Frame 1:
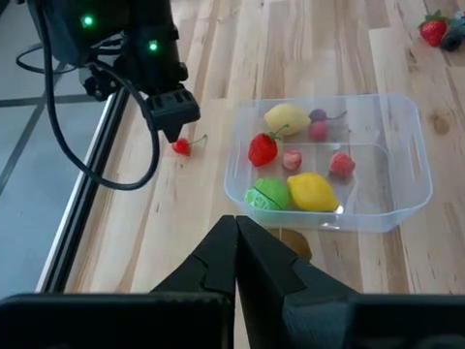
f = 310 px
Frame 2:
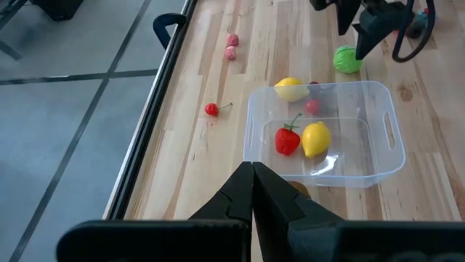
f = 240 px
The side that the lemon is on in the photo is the right.
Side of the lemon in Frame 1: right.
